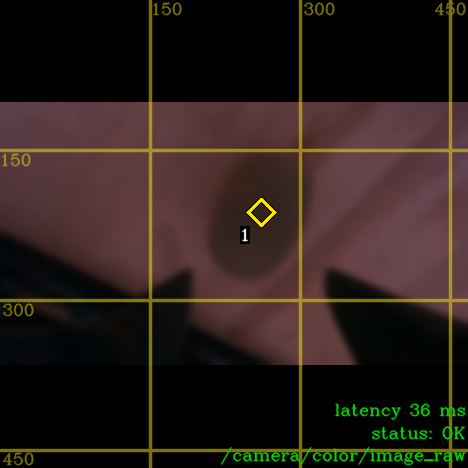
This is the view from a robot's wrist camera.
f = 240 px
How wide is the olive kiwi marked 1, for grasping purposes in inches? 2.2
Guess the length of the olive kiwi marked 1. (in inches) 3.4
